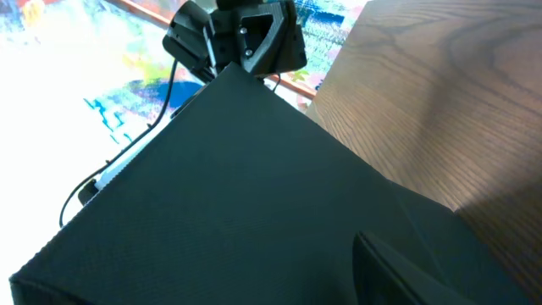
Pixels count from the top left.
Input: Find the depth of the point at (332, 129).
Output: Estimated at 684mm.
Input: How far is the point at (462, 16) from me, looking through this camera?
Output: Somewhere near 388mm.
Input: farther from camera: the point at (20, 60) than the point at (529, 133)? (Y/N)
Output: Y
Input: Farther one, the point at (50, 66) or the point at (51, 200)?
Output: The point at (51, 200) is further.
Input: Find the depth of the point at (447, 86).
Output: Somewhere near 359mm.
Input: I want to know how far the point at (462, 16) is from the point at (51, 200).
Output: That's roughly 1859mm.
